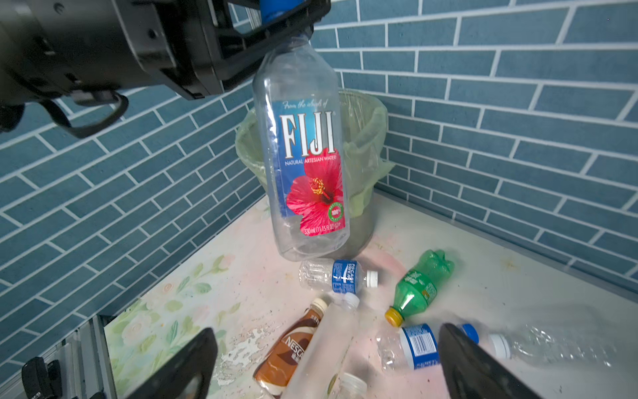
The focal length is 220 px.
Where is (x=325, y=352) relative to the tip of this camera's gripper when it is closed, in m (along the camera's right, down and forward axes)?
(0.002, 0.173, 0.280)

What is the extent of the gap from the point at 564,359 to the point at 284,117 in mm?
520

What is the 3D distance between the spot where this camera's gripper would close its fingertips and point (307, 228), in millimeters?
76

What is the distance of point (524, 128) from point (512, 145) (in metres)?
0.031

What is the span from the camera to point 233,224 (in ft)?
2.307

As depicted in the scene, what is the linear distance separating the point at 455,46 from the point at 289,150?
1.253 ft

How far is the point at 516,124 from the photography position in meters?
0.369

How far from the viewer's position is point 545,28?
28.9 cm

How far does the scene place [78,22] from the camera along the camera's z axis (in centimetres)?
9.6

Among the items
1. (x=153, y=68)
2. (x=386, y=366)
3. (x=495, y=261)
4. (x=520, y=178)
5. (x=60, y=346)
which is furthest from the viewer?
(x=60, y=346)

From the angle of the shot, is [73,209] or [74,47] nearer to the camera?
[74,47]

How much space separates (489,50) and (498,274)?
1.227ft

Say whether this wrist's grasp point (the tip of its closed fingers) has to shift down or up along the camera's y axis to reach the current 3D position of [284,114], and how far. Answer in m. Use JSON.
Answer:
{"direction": "up", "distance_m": 0.105}

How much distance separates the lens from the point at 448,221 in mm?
559

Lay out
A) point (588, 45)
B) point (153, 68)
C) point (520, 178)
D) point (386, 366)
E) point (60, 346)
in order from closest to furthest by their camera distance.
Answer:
point (153, 68)
point (588, 45)
point (386, 366)
point (520, 178)
point (60, 346)

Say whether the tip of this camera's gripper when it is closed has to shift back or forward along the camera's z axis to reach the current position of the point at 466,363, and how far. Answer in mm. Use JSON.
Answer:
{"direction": "back", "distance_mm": 22}

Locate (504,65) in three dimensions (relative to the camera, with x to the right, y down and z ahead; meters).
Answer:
(0.268, -0.201, 0.335)

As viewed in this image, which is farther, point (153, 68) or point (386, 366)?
point (386, 366)

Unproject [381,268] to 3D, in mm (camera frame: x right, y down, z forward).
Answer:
(129, 125, 505)

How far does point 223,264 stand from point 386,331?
436 mm

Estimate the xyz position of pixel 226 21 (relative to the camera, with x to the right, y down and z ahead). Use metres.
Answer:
(-0.048, -0.086, 0.110)

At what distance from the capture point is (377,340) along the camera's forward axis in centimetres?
41.2

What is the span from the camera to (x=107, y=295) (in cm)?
58.3

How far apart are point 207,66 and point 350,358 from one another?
444 mm

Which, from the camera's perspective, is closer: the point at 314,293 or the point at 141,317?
the point at 314,293

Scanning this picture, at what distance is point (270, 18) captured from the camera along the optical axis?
0.134m

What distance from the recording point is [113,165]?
0.501 metres
